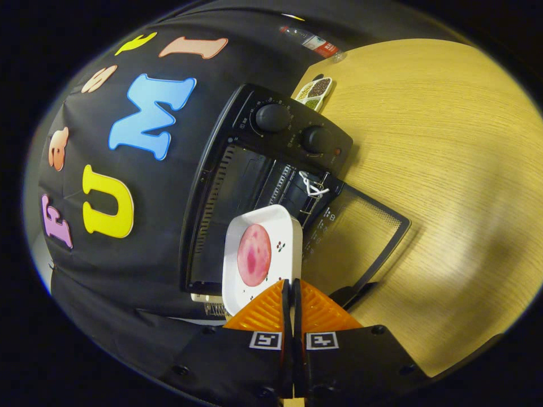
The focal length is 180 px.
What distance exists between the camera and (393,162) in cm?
17.8

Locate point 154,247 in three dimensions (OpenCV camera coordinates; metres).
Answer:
(-0.501, 0.203, 0.628)

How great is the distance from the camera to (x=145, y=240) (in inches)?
23.92

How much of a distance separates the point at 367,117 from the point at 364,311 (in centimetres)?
31.6

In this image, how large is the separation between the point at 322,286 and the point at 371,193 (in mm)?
155

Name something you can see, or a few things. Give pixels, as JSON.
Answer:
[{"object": "toaster oven", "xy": [263, 186]}, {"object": "white plate", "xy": [263, 257]}]

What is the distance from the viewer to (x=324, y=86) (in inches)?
13.51

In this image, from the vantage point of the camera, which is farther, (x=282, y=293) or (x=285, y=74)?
(x=285, y=74)

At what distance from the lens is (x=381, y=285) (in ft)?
0.492

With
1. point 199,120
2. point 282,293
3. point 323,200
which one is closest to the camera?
point 282,293

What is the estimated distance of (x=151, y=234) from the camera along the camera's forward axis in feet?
2.011

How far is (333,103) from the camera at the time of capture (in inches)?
12.37

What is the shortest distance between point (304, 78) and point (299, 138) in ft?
1.891

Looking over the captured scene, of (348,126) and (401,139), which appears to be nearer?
(401,139)

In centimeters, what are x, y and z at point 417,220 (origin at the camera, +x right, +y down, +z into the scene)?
(14.5, 1.9, 14.0)

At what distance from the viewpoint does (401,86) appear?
17.3 cm

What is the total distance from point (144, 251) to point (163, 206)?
26.1 centimetres

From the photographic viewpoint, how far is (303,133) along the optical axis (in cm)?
19.3
